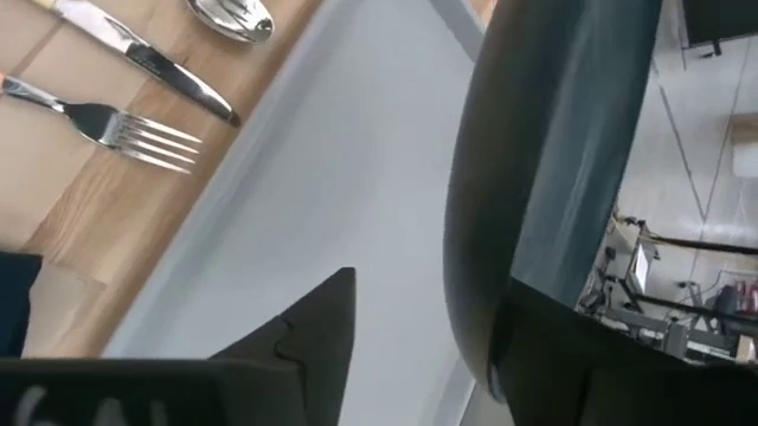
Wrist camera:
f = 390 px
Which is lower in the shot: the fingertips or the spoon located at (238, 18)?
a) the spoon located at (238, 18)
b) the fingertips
b
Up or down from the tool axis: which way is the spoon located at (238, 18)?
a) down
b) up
b
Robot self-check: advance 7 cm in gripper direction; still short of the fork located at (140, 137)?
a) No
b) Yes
b
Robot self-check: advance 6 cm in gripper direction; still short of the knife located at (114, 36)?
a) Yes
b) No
a
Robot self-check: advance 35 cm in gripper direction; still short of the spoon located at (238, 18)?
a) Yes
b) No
b
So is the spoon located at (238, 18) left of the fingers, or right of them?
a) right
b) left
b
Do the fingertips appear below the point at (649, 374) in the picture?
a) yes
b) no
b
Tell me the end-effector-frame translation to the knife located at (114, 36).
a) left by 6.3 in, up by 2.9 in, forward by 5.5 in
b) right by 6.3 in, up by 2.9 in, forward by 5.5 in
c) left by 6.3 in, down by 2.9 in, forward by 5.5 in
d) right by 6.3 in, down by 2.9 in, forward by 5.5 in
a
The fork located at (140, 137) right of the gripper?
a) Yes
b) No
b
